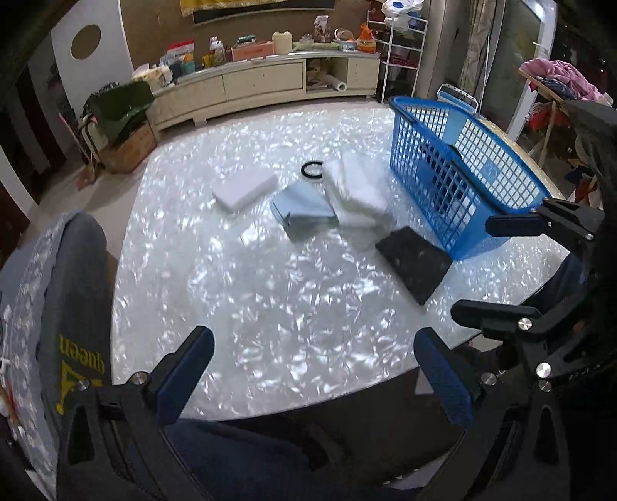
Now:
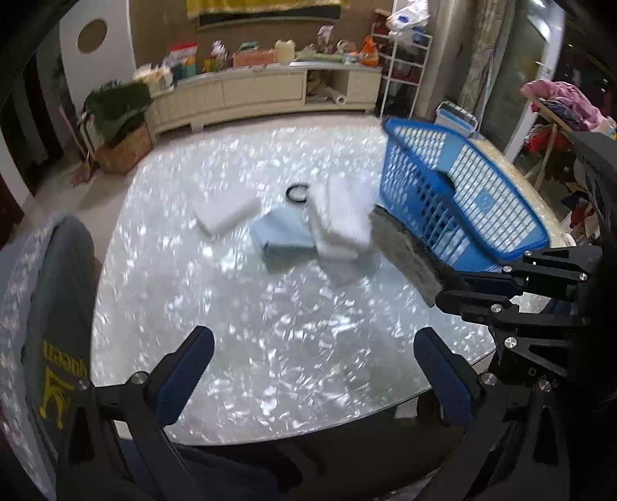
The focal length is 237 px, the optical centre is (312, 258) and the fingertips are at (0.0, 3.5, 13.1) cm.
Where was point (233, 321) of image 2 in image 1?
[259, 290]
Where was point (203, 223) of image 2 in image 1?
[223, 201]
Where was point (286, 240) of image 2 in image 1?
[307, 211]
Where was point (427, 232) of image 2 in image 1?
[440, 197]
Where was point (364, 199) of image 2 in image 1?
[377, 172]
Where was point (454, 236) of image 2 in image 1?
[466, 198]
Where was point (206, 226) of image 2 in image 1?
[227, 204]
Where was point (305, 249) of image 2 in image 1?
[325, 219]
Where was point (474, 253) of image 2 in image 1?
[485, 210]
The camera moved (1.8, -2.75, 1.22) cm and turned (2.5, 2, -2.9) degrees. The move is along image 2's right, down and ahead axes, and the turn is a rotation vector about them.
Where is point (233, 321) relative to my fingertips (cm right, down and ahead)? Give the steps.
Same point in image 1: (259, 290)
Lens distortion: too large to triangulate
Estimated depth ≈ 26.0 cm
Right of the camera ≈ -9.3 cm
Down from the camera ≈ 7.4 cm
Offset = (right, down, depth) - fingertips = (-9.3, 7.4, 26.0) - (0.0, 3.5, 13.1) = (-9.3, 3.9, 12.9) cm
Is that point where the fingertips would close? no
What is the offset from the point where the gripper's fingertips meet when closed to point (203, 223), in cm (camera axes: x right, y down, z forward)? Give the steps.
Same point in image 1: (223, 201)
Lens distortion: too large to triangulate
Estimated depth ≈ 31.1 cm
Right of the camera ≈ -15.6 cm
Down from the camera ≈ -4.9 cm
Offset = (right, down, depth) - fingertips = (-15.6, -4.9, 31.1) - (0.0, 3.5, 13.1) = (-15.6, -8.4, 18.0) cm
Is that point where the fingertips would close? no
